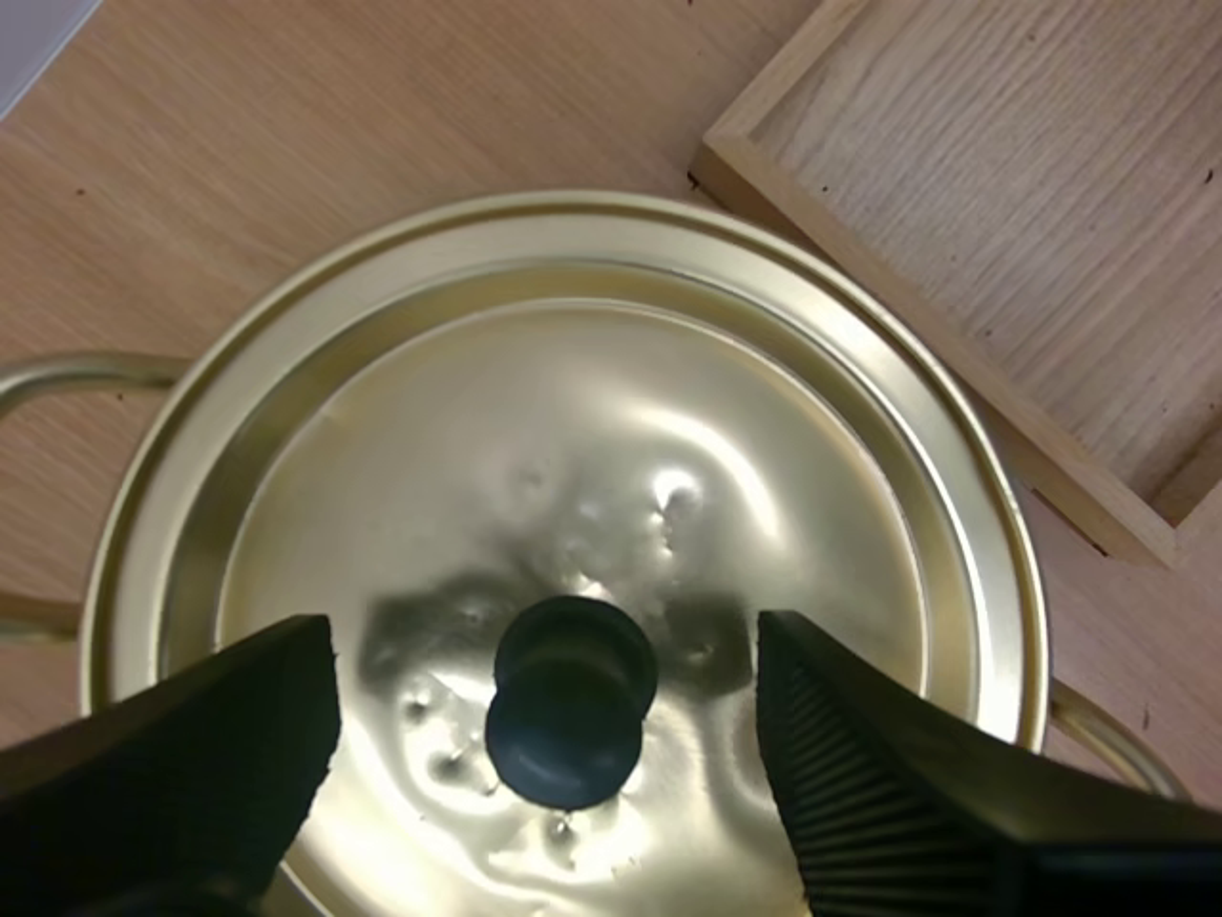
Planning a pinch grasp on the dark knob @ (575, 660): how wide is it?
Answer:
The width of the dark knob @ (575, 660) is 0.9 inches.
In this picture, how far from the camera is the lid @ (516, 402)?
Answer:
The lid @ (516, 402) lies at roughly 5.3 inches from the camera.
